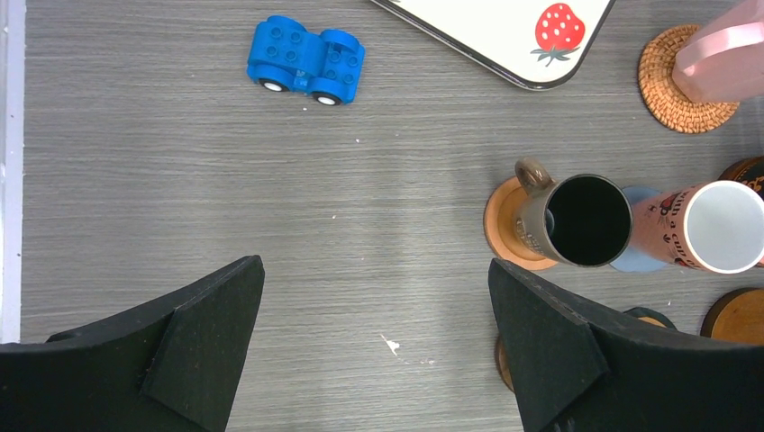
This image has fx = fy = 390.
gripper tip distance to the pink patterned cup at <698, 224>: 0.291 m
nearest fingertip candidate the blue toy car vs the woven coaster at <691, 117>: the blue toy car
sideways alignment to the pink mug at <717, 76>: right 0.282 m
the pink mug at <717, 76> distance along gripper axis: 0.212 m
